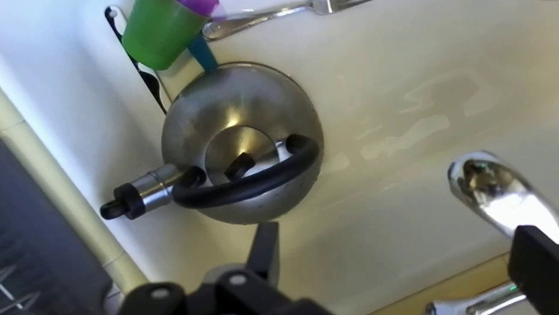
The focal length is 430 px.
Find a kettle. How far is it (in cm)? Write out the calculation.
Pixel: (241, 130)
Edge pixels: (210, 217), (215, 69)
Apparent size = sqrt((215 - 210)^2 + (217 - 69)^2) = 148 px
Actual size ≈ 16.0 cm
Depth = focal length * actual size / apparent size = 430 * 16.0 / 148 = 46.5 cm
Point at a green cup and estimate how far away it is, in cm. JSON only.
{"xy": [163, 28], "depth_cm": 46.3}
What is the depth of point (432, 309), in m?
0.31
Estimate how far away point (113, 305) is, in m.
0.44
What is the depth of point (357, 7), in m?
0.52
